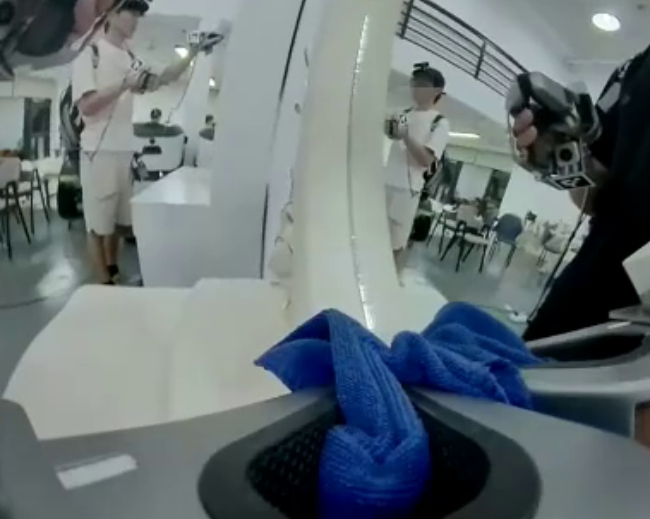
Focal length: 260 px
please estimate depth for the cloth @ (415, 365)

0.095 m

Give me the range from the camera to the spot at (400, 477).

0.065 m

What distance separates the spot at (439, 367) from the camera?

0.092 m

Does the gap between the lens and the spot at (549, 84) exceed 0.1 m? Write 1 for yes and 0 for no.

1

Need to know the nearer one: the spot at (249, 65) or the spot at (364, 24).

The spot at (364, 24)

Pick the farther one: the spot at (234, 471) or the spot at (376, 119).

The spot at (376, 119)

